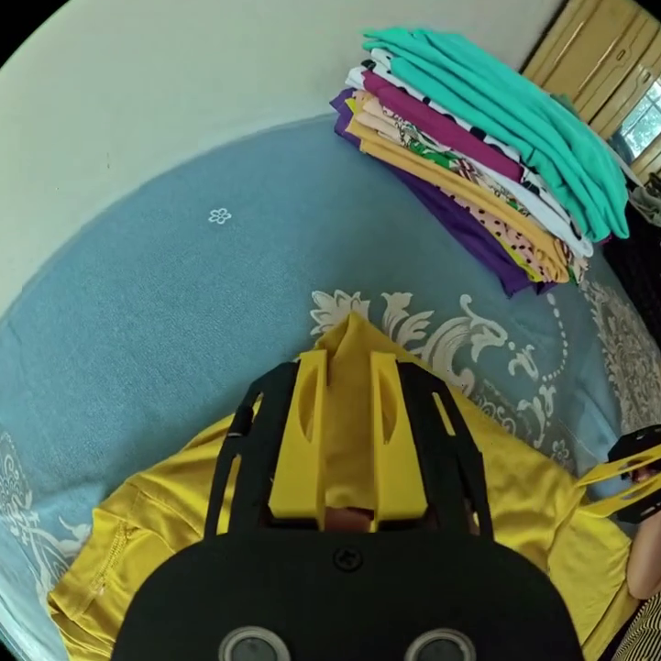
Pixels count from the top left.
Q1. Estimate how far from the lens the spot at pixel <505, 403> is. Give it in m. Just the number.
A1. 0.248

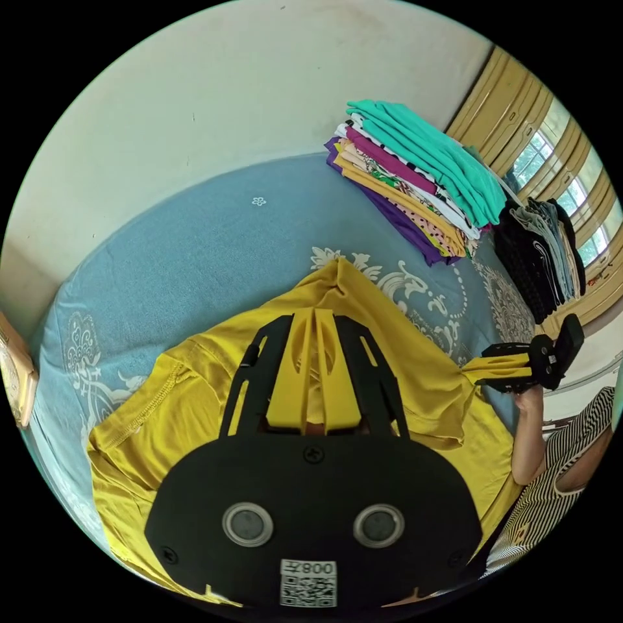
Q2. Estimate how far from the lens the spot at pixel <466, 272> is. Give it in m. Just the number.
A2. 0.405

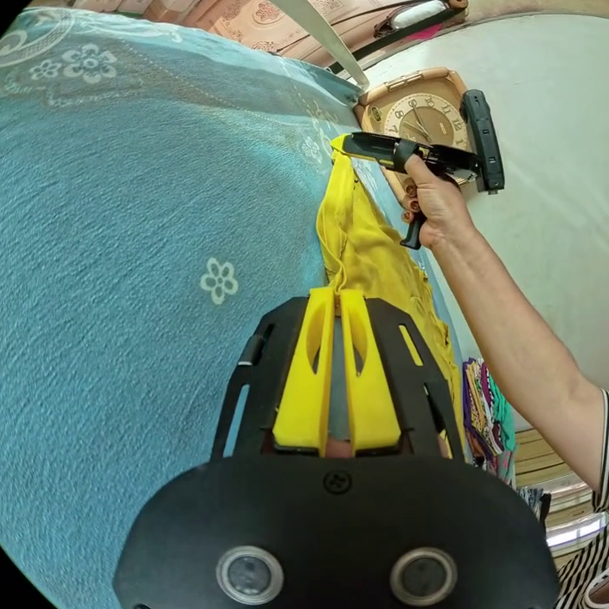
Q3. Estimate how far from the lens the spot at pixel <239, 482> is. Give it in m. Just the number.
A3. 0.049

